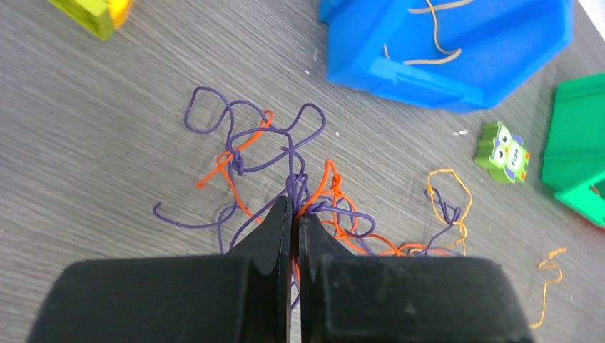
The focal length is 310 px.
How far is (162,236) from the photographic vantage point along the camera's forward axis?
0.196 m

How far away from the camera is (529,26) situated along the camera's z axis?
234 mm

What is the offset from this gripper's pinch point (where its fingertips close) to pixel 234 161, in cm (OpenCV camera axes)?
(-4.5, -2.6, 6.8)

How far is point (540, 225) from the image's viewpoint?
395mm

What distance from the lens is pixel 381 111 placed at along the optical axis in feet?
0.923

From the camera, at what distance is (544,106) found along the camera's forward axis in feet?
1.342

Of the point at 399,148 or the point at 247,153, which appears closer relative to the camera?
the point at 247,153

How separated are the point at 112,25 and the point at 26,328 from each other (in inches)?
6.86

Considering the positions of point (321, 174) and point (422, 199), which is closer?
point (321, 174)

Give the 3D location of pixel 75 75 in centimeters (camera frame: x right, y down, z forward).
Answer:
(-13.3, -5.7, 17.8)

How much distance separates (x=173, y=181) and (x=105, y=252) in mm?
57

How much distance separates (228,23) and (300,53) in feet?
0.193

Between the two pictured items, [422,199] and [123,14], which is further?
[422,199]

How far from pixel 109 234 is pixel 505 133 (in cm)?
38.1

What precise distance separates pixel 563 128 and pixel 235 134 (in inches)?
16.65

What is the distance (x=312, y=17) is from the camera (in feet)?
0.825

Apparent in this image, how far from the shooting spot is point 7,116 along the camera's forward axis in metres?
0.164

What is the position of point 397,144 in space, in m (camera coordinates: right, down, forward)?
(0.088, -0.026, 0.288)

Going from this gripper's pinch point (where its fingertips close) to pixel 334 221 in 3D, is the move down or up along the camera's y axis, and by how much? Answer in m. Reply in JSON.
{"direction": "down", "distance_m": 0.021}

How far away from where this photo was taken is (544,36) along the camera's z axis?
0.737ft

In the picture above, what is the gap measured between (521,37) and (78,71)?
31.3 centimetres

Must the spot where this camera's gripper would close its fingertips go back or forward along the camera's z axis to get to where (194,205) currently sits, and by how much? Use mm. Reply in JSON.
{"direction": "forward", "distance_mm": 56}

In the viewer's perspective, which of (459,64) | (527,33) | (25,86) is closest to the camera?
(25,86)

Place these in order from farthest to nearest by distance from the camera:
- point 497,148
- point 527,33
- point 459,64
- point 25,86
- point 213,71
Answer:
1. point 497,148
2. point 459,64
3. point 527,33
4. point 213,71
5. point 25,86

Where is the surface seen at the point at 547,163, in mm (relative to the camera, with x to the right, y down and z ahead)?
(315, -12, 392)

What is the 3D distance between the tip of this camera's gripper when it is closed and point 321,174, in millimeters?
104

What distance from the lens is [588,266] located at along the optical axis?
448 millimetres
